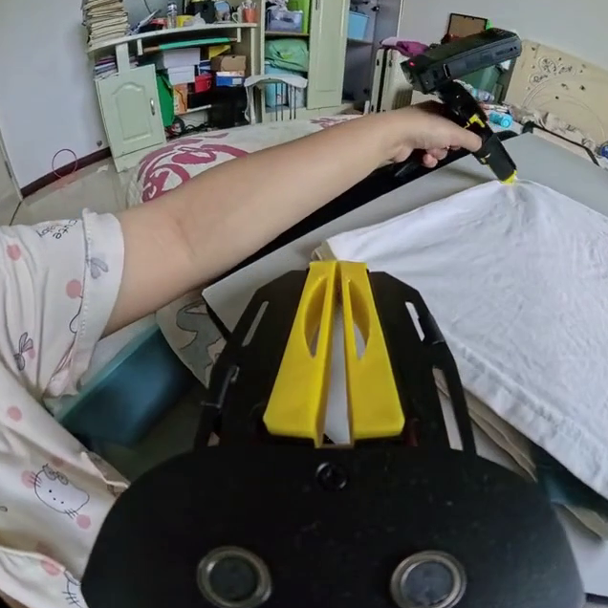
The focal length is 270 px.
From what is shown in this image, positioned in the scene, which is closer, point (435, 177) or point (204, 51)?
point (435, 177)

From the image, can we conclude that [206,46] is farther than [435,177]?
Yes

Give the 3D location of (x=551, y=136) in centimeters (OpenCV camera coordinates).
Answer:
(140.5, -92.3, 93.2)

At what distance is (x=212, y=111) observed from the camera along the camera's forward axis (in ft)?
6.579

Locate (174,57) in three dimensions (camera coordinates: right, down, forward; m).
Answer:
(-1.075, -1.825, 1.410)

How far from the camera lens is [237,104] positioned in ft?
5.635

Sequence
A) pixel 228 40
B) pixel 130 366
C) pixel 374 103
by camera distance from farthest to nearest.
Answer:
pixel 374 103 → pixel 228 40 → pixel 130 366

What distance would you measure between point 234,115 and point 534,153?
2061mm

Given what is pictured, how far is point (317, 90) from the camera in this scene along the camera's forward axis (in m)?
2.034

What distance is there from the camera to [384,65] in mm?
1657

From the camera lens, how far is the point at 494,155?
230 millimetres

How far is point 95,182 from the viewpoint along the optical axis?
63.36 inches

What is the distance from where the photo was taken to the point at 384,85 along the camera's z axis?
5.825ft

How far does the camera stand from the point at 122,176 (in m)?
1.610

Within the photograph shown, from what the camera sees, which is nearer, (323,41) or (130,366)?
(130,366)

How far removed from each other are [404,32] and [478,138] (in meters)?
2.763

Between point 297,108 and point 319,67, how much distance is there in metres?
0.448

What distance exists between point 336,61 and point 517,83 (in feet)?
5.383

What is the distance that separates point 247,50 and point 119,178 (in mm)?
1411

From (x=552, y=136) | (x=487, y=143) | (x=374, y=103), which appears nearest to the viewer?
(x=487, y=143)

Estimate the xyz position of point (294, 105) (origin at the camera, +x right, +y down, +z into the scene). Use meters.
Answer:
(-0.126, -1.829, 2.104)

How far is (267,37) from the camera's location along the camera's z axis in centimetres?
154.1

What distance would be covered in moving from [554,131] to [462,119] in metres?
1.784
